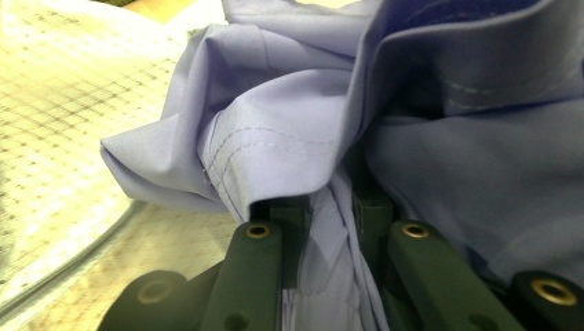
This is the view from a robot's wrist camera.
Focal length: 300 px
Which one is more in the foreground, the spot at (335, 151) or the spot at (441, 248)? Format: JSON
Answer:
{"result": "spot at (441, 248)"}
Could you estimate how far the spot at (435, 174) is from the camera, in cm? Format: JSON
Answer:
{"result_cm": 8.2}
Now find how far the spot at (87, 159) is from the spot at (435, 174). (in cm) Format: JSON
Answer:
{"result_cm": 16.3}
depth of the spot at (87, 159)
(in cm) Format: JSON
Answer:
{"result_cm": 15.4}
